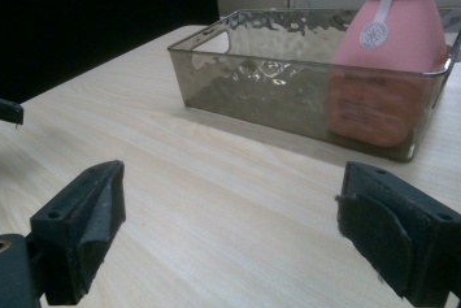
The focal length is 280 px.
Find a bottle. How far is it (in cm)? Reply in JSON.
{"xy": [394, 40], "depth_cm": 18.7}
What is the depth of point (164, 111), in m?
0.374
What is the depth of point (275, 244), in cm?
19.3
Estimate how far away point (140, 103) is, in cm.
40.6
